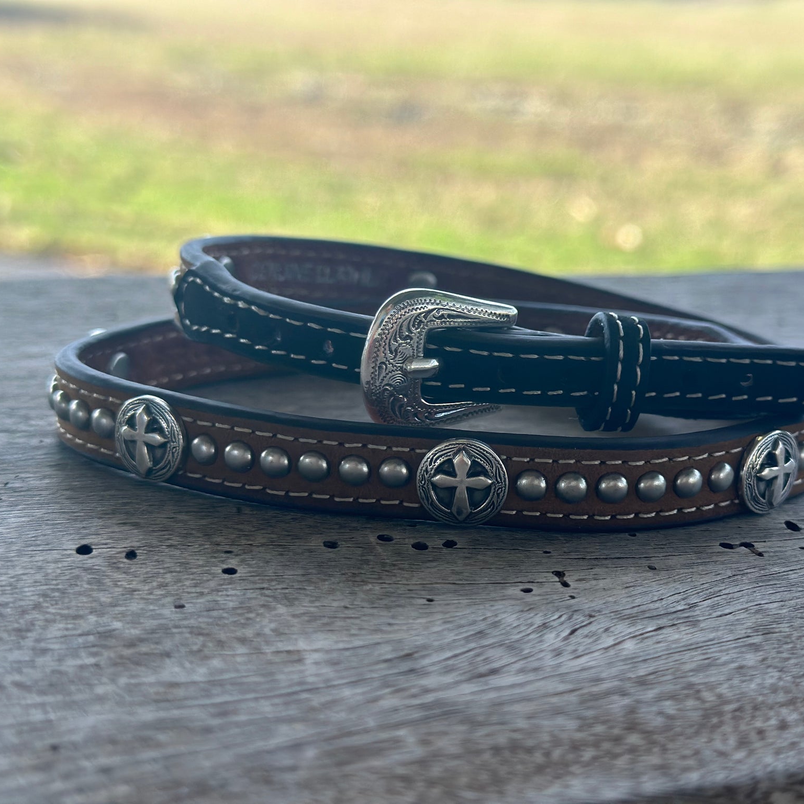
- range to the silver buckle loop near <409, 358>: 36 centimeters
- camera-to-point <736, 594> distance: 33 centimeters
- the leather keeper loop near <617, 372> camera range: 36 centimeters
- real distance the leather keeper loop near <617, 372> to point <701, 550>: 4 centimeters
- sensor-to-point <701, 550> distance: 35 centimeters
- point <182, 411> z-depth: 36 centimeters
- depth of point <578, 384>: 36 centimeters
